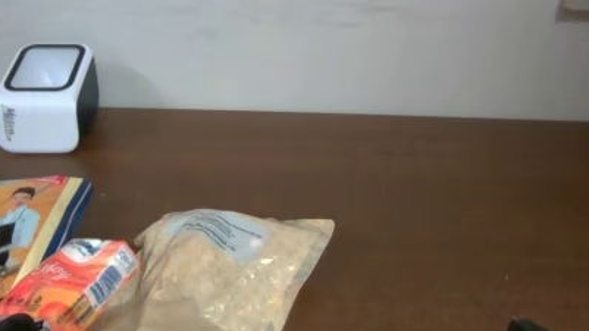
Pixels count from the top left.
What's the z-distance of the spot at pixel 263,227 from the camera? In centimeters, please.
34.9
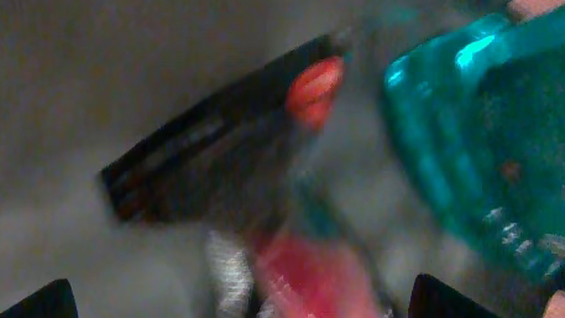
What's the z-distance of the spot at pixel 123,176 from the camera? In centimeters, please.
12.0
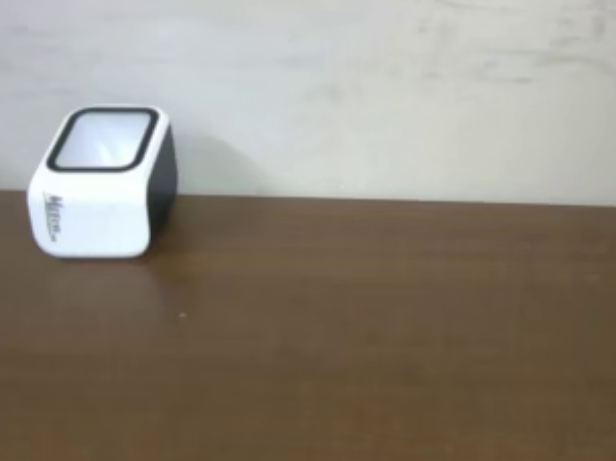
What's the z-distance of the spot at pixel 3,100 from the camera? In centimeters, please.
66.3
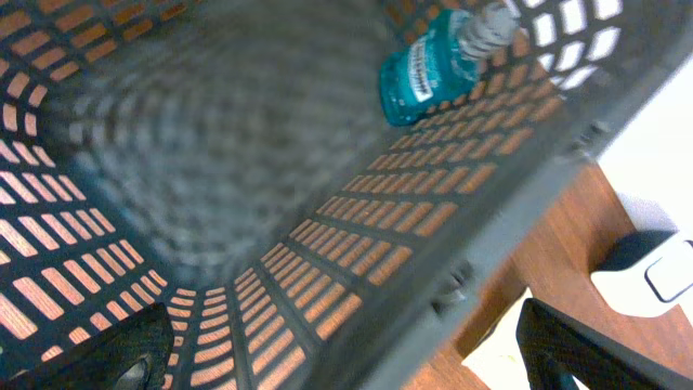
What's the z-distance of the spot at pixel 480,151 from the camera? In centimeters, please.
23.2
